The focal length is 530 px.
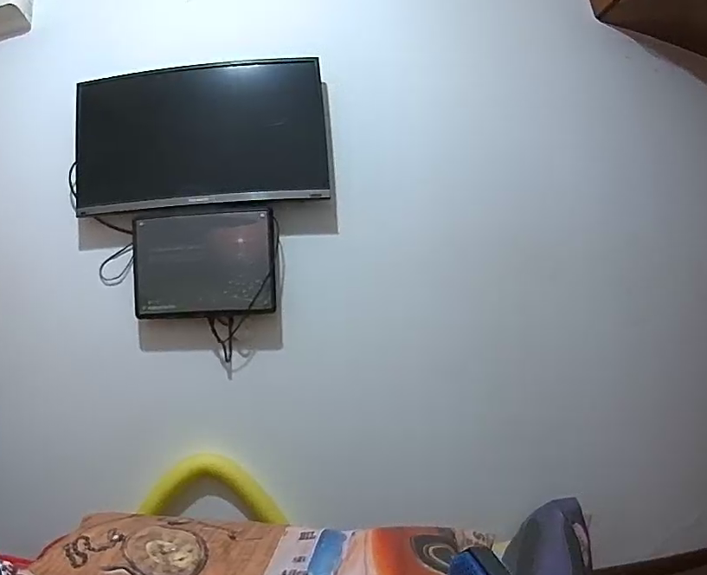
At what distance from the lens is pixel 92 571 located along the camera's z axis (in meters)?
0.60

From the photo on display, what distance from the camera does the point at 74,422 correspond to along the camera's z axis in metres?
1.42

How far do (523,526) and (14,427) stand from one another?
164.7 centimetres

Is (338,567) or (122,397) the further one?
(122,397)

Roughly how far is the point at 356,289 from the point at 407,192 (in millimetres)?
331

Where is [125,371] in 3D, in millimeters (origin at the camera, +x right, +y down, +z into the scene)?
(-663, 237, 1452)

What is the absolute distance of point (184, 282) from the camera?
141.0cm

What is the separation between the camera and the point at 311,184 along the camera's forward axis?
147.6cm

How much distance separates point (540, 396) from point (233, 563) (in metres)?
1.19

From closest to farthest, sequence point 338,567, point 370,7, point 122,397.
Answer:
point 338,567 < point 122,397 < point 370,7

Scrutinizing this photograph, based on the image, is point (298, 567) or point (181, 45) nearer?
point (298, 567)

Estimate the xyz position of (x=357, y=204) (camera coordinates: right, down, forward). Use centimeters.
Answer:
(1.8, -24.1, 155.9)

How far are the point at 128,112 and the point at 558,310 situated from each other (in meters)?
1.42

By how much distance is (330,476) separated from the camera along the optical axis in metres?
1.51

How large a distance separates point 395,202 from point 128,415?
39.79 inches

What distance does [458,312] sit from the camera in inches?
62.07

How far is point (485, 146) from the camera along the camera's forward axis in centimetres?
161.8

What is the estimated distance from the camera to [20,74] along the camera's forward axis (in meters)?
1.46

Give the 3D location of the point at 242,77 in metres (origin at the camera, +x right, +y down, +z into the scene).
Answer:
(-0.287, -0.625, 1.469)

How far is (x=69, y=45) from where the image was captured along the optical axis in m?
1.49

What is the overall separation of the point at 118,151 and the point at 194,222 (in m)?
0.32

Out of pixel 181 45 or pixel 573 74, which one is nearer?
pixel 181 45

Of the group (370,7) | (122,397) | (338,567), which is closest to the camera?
(338,567)
